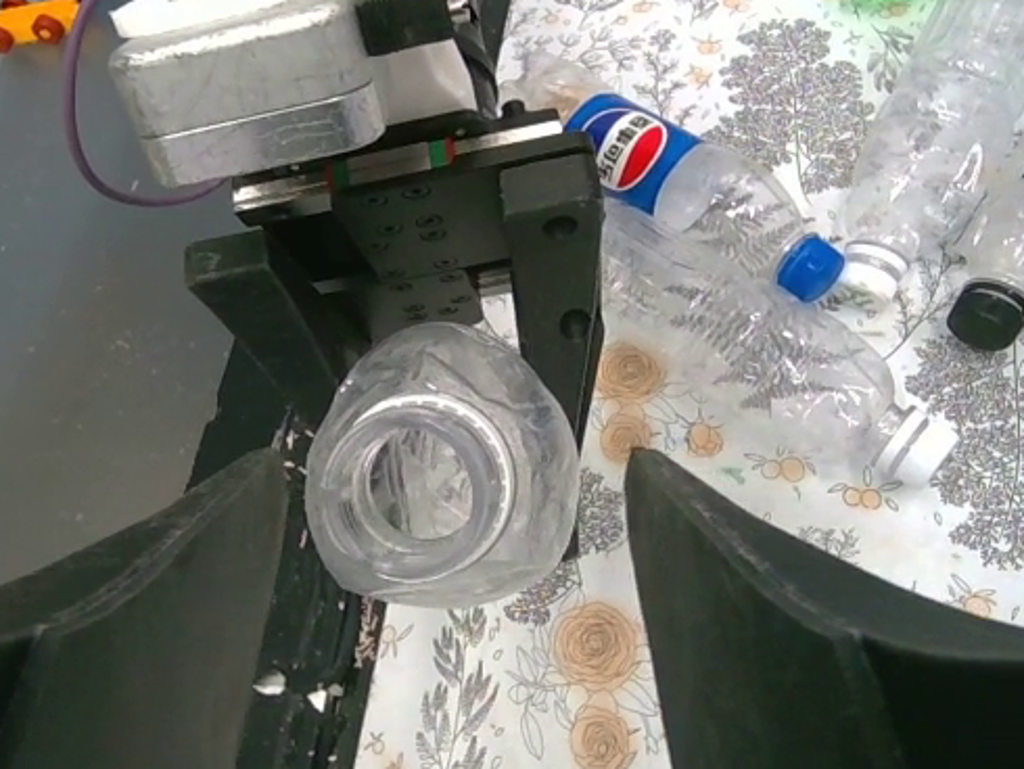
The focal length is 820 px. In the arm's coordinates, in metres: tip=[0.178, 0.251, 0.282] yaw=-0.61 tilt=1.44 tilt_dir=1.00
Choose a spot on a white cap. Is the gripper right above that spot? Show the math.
White cap: pixel (924, 441)
Going straight down, the gripper lands at: (455, 467)
Offset right in the image ≈ 0.146 m
Offset up in the image ≈ 0.093 m
Image right, in the arm's axes = (cos(yaw), sin(yaw)) = (cos(-0.61), sin(-0.61)) = (0.820, -0.573)
Image up, in the arm's axes = (-sin(yaw), cos(yaw)) = (0.573, 0.820)
Move = offset right × image right + offset up × image up = 0.146 × (0.820, -0.573) + 0.093 × (0.573, 0.820) = (0.173, -0.007) m
New position = tip + move = (0.178, 0.251) + (0.173, -0.007) = (0.351, 0.244) m
Length of the move = √(0.173² + (-0.007)²) = 0.173 m
Lined up (within 0.02 m)? 0.173 ≥ 0.02, so no
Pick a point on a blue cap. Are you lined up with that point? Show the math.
Blue cap: pixel (811, 268)
Going straight down, the gripper lands at: (455, 467)
Offset right in the image ≈ 0.122 m
Offset up in the image ≈ 0.194 m
Image right, in the arm's axes = (cos(yaw), sin(yaw)) = (cos(-0.61), sin(-0.61)) = (0.820, -0.573)
Image up, in the arm's axes = (-sin(yaw), cos(yaw)) = (0.573, 0.820)
Move = offset right × image right + offset up × image up = 0.122 × (0.820, -0.573) + 0.194 × (0.573, 0.820) = (0.211, 0.089) m
New position = tip + move = (0.178, 0.251) + (0.211, 0.089) = (0.389, 0.340) m
Length of the move = √(0.211² + 0.089²) = 0.229 m
Lined up (within 0.02 m)? 0.229 ≥ 0.02, so no
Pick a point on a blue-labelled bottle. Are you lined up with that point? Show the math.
Blue-labelled bottle: pixel (696, 187)
Going straight down, the gripper lands at: (455, 467)
Offset right in the image ≈ 0.075 m
Offset up in the image ≈ 0.247 m
Image right, in the arm's axes = (cos(yaw), sin(yaw)) = (cos(-0.61), sin(-0.61)) = (0.820, -0.573)
Image up, in the arm's axes = (-sin(yaw), cos(yaw)) = (0.573, 0.820)
Move = offset right × image right + offset up × image up = 0.075 × (0.820, -0.573) + 0.247 × (0.573, 0.820) = (0.203, 0.160) m
New position = tip + move = (0.178, 0.251) + (0.203, 0.160) = (0.381, 0.411) m
Length of the move = √(0.203² + 0.160²) = 0.258 m
Lined up (within 0.02 m)? 0.258 ≥ 0.02, so no
